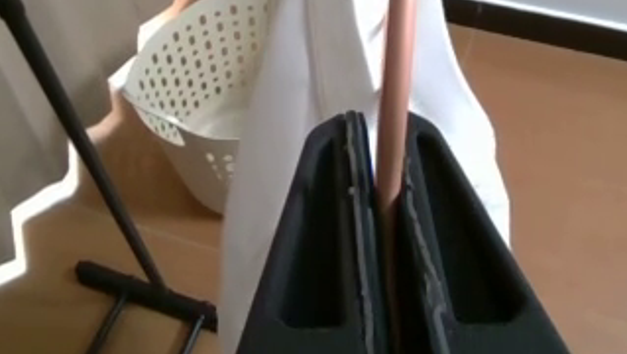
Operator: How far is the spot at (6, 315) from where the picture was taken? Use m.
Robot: 1.22
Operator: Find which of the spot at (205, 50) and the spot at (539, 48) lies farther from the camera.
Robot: spot at (539, 48)
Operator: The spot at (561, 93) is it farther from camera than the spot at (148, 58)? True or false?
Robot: True.
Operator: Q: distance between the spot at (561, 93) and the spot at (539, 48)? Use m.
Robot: 0.15
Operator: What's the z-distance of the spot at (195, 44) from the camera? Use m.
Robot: 1.30
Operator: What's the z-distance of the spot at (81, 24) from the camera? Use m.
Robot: 1.31
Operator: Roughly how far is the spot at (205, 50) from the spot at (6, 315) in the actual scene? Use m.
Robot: 0.64
